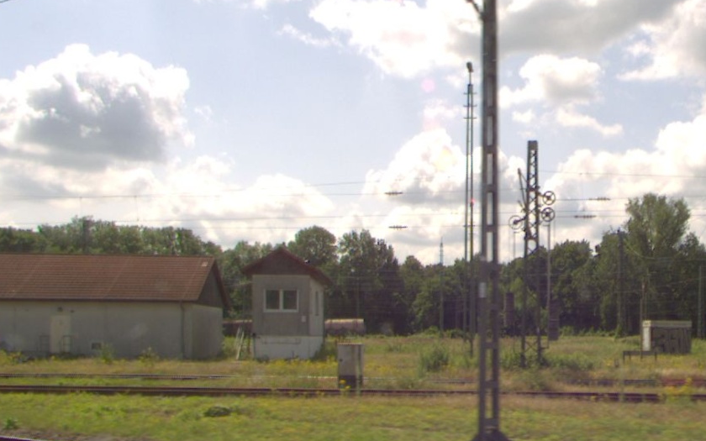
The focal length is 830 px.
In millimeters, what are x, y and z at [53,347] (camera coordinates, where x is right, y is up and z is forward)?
(-17668, -7500, 53602)

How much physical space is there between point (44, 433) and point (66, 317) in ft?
135

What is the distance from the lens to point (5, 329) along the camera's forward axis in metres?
53.8

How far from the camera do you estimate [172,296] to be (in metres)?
53.2

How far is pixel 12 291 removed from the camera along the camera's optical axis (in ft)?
177

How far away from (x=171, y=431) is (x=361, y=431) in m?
2.92

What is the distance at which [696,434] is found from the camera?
11453mm

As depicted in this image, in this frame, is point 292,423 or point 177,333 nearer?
point 292,423

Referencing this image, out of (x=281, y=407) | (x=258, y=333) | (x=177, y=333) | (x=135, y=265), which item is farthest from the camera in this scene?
(x=135, y=265)

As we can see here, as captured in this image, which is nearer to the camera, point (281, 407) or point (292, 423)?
point (292, 423)

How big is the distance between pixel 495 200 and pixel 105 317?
46.1 metres

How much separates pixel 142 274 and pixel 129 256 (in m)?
3.00

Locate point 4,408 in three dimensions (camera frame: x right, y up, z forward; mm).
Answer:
(-6983, -3750, 18242)

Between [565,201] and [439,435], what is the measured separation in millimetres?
21754

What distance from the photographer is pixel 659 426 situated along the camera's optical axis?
12.4 metres

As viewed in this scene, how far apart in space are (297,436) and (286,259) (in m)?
35.9

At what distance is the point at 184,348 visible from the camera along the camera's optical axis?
53175 mm

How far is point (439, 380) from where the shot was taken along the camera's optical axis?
1115 inches

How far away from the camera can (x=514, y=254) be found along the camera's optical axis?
32693 millimetres

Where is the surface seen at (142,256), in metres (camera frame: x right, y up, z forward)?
(-13.57, -2.46, 58.43)

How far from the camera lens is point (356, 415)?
1514cm

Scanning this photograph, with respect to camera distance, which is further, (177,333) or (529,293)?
(177,333)

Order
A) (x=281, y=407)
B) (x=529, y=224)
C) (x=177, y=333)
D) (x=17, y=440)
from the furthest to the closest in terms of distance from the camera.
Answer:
(x=177, y=333)
(x=529, y=224)
(x=281, y=407)
(x=17, y=440)
